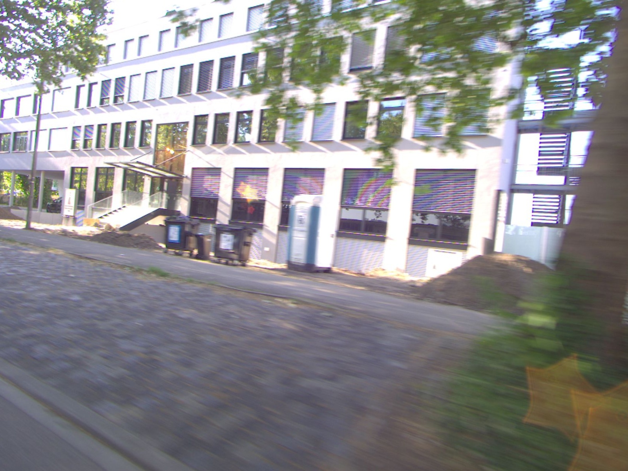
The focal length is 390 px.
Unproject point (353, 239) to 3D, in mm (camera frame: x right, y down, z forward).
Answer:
(1904, 208, 19028)

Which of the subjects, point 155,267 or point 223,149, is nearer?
point 155,267

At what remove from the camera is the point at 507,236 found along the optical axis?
58.3 feet

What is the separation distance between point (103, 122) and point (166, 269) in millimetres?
25681

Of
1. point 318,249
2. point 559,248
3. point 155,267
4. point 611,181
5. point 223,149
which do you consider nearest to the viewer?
point 611,181

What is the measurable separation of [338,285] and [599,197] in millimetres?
7146

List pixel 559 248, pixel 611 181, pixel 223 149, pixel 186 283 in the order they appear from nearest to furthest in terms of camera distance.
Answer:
pixel 611 181, pixel 559 248, pixel 186 283, pixel 223 149

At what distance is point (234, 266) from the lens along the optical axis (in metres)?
11.9

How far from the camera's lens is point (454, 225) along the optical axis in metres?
16.8

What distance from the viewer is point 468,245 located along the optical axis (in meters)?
16.3

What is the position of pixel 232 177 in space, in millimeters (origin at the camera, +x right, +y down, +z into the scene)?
(-4886, -3331, 23056)

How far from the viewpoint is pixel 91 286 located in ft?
23.8

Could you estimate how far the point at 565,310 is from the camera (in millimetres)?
3233

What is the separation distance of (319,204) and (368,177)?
7923mm

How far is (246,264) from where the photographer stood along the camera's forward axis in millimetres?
12684

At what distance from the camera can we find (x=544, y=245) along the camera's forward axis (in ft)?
55.8

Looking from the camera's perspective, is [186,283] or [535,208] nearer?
[186,283]

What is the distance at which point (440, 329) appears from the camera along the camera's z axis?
6119 millimetres

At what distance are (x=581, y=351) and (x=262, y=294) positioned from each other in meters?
5.41

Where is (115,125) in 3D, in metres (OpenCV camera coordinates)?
(-15.36, -8.19, 29.74)

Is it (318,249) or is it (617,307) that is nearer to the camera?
(617,307)

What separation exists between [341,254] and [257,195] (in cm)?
875

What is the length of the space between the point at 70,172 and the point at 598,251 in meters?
37.0
